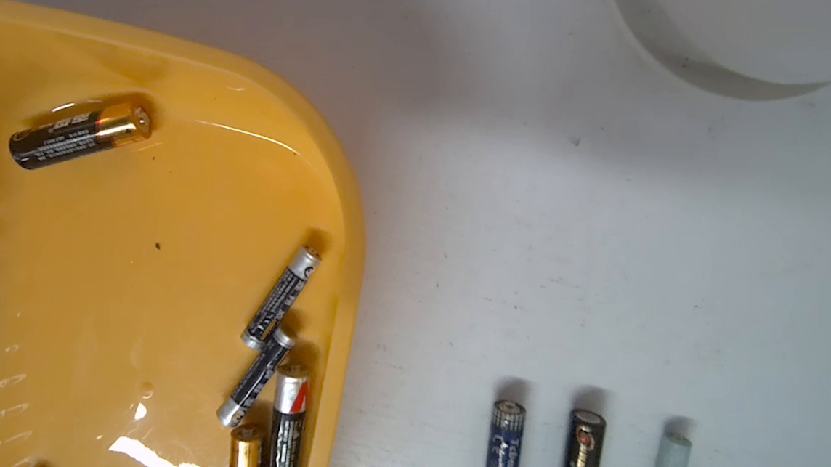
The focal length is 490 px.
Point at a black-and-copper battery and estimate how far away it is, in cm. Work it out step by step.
Location: (115, 126)
Edges: (12, 155), (149, 115)
Size in pixels = sqrt((149 - 12)^2 + (155 - 115)^2) = 143 px
Actual size ≈ 5.2 cm
Depth = focal length * actual size / size in pixels = 490 * 5.2 / 143 = 17.8 cm
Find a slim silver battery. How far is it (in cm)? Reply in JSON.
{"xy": [672, 461], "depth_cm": 19.9}
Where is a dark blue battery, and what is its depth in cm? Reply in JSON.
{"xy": [508, 413], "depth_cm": 19.4}
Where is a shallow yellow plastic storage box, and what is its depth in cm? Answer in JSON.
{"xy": [3, 316], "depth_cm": 20.0}
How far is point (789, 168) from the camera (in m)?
0.20
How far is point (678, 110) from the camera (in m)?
0.20
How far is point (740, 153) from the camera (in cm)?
19.6
